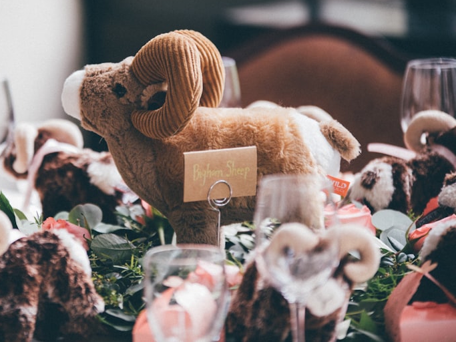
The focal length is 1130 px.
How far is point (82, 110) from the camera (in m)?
1.325
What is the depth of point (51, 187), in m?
1.555
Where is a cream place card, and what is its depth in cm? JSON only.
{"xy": [219, 171], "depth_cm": 127.2}
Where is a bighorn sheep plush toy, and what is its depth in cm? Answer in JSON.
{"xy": [188, 122], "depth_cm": 125.4}
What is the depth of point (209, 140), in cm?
129.2
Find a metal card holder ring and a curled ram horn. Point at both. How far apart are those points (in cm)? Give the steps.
Metal card holder ring: pixel (219, 203), depth: about 128.7 cm
Curled ram horn: pixel (177, 79), depth: about 123.3 cm
Offset in the image plane: about 14.7 cm
Depth offset = 128.7 - 123.3 = 5.4 cm
Distance = sqrt(offset in the image plane^2 + depth offset^2) = sqrt(14.7^2 + 5.4^2) = 15.7 cm
